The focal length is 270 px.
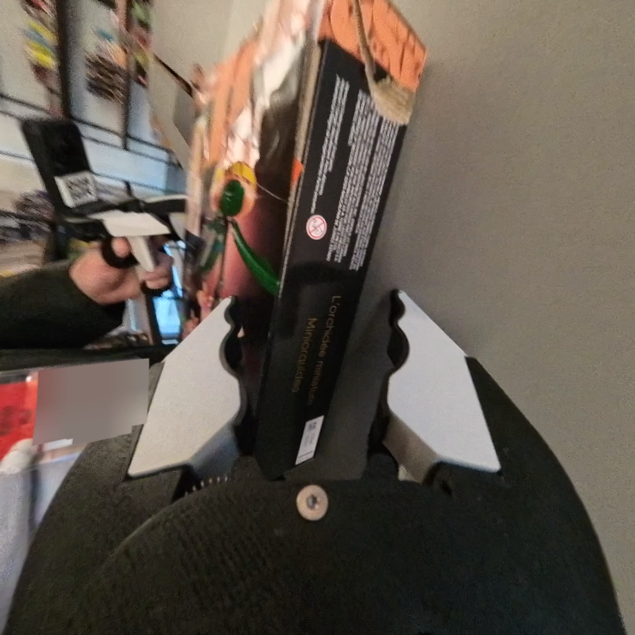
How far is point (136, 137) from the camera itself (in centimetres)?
355.8

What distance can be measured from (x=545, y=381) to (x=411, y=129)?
0.14 m

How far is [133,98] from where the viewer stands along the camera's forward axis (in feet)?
10.42

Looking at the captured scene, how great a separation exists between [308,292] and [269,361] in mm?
41

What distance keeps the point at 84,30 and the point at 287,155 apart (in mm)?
4648

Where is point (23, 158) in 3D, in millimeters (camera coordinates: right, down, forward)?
(-3469, -1870, 3142)

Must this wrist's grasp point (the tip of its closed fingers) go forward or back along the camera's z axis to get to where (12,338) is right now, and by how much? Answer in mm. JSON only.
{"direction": "forward", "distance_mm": 175}

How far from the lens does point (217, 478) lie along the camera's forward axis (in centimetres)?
6.9

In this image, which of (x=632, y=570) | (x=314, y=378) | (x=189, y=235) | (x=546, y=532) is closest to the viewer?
(x=546, y=532)

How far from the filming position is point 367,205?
141 millimetres

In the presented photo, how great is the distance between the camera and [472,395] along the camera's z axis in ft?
0.25

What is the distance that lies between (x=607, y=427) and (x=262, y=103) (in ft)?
0.63

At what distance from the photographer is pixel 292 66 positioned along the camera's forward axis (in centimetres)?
11.1

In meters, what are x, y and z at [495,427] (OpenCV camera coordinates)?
(0.045, 0.028, 0.068)

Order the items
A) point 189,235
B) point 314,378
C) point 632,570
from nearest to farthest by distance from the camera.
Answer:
point 632,570 < point 314,378 < point 189,235

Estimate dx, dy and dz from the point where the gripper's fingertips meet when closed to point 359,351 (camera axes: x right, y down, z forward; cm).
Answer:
(2.9, 3.5, 2.0)

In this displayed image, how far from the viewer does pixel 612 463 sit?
0.09 m

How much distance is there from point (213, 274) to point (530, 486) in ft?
0.59

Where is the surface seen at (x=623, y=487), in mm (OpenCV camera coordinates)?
(99, 55, 86)

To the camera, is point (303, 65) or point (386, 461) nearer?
point (386, 461)

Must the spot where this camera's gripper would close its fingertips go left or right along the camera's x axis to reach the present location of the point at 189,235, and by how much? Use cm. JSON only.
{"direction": "left", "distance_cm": 10.4}

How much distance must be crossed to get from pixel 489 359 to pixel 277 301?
98mm

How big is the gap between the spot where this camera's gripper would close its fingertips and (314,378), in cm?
5.1

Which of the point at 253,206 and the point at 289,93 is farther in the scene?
the point at 253,206

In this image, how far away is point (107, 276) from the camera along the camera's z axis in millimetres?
316

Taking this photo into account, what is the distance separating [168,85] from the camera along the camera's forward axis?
83.8cm

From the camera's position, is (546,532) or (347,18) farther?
(347,18)
